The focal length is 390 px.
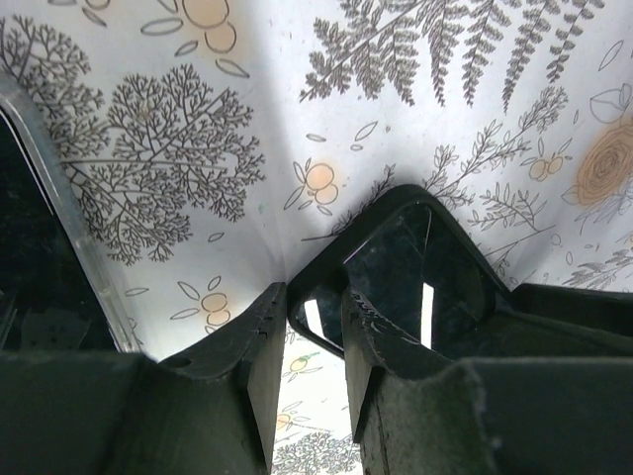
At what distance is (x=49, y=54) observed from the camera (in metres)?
0.090

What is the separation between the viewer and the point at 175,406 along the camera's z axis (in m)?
0.043

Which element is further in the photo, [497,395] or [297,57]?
[297,57]

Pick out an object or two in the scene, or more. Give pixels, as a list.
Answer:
- clear-rimmed phone case [75,233]

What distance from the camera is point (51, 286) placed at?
0.107 m

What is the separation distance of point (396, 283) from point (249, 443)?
106 mm

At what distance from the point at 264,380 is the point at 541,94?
14.8 centimetres

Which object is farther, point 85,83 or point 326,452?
point 326,452

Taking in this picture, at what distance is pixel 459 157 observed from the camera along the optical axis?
0.152 metres

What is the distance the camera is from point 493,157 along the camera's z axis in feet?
0.519

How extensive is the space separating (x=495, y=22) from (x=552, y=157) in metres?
0.073

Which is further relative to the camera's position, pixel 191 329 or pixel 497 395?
pixel 191 329

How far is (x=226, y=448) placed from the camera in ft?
0.203

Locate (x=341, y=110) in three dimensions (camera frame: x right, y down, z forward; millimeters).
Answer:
(8, -42, 124)

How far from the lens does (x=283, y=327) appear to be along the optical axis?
0.127 meters

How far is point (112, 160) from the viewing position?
10.7 centimetres

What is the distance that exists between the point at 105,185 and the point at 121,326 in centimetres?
4.6

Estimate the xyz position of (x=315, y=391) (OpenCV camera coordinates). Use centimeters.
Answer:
(-0.1, 7.7, 19.8)
